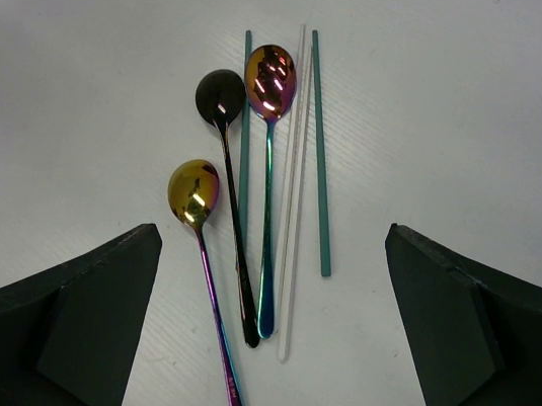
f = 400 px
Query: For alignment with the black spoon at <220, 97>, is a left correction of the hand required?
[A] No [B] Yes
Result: [B] Yes
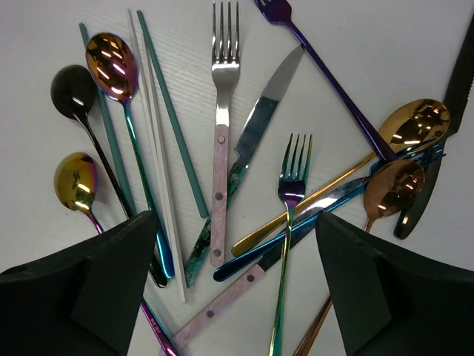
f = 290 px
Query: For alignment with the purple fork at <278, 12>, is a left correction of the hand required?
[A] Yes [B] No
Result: [B] No
